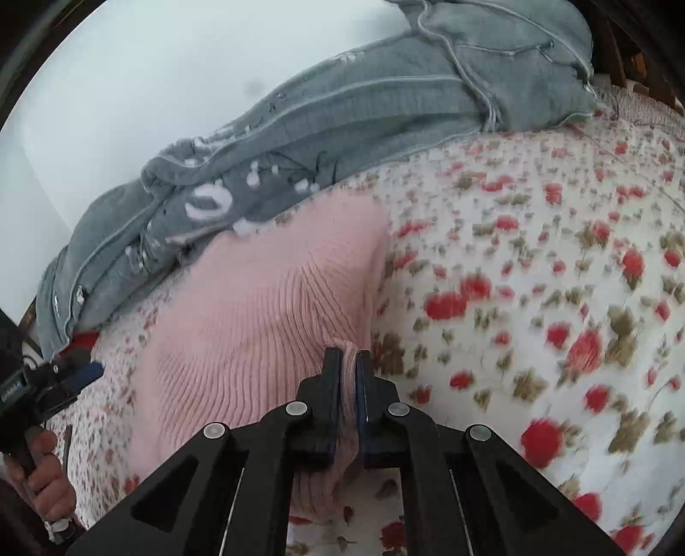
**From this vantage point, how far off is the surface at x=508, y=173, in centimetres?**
21.2 centimetres

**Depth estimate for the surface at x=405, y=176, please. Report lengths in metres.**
0.294 metres

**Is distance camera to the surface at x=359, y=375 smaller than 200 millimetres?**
yes

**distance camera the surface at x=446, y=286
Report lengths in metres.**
0.151 metres

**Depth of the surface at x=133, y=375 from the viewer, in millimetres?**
284 millimetres

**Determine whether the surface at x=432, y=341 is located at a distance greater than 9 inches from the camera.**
no

